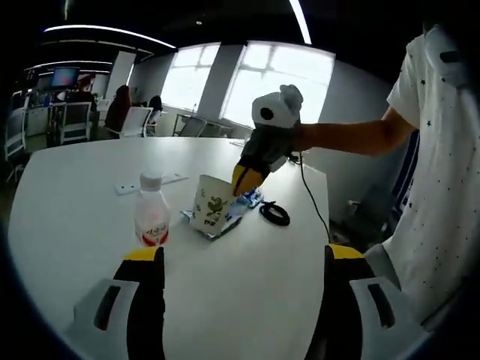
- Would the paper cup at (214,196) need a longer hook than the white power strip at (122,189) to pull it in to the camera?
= no
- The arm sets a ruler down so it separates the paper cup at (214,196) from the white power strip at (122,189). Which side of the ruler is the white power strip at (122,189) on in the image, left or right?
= left
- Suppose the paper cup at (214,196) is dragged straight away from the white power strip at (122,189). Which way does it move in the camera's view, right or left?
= right
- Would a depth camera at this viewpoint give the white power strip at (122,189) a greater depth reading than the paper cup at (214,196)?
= yes
